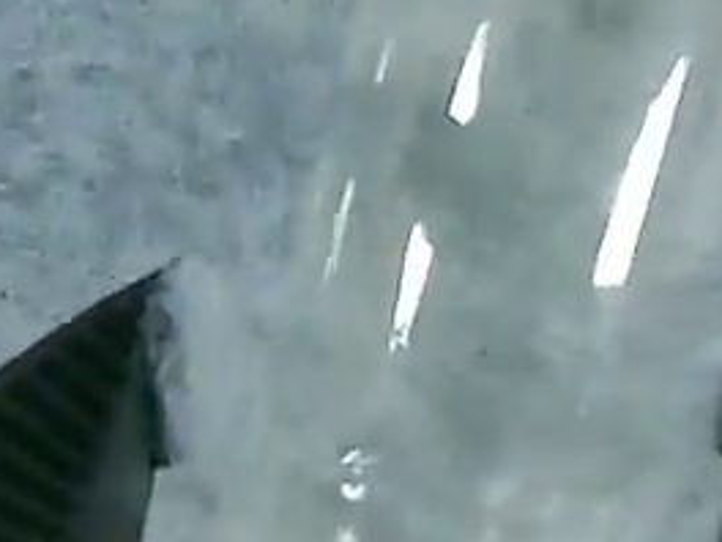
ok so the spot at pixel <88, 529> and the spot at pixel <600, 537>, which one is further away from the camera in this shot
The spot at pixel <600, 537>

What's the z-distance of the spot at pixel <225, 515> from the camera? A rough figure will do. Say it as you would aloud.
One hundred forty-three millimetres

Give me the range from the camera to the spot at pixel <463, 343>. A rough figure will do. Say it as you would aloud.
One hundred thirty-five millimetres

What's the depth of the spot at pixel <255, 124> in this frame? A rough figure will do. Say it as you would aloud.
One hundred thirty-five millimetres

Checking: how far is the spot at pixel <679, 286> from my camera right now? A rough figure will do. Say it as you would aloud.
One hundred thirty-two millimetres

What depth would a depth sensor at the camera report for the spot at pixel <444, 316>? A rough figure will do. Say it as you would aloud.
One hundred thirty-five millimetres

